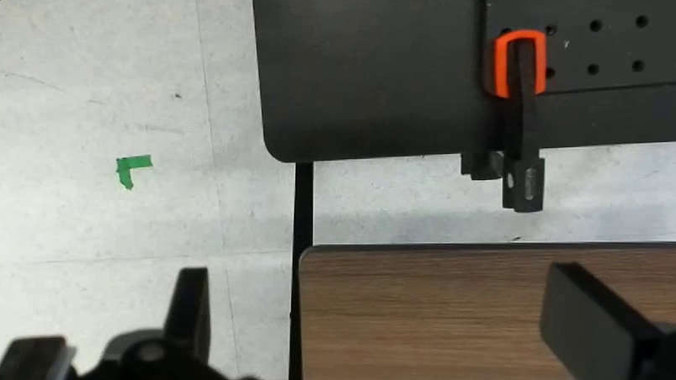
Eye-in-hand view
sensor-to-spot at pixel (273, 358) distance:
137.9 cm
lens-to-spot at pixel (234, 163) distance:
125.7 cm
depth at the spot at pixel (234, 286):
133.2 cm
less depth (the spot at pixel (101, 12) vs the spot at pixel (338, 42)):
the spot at pixel (338, 42)
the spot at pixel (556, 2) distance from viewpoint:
38.7 cm
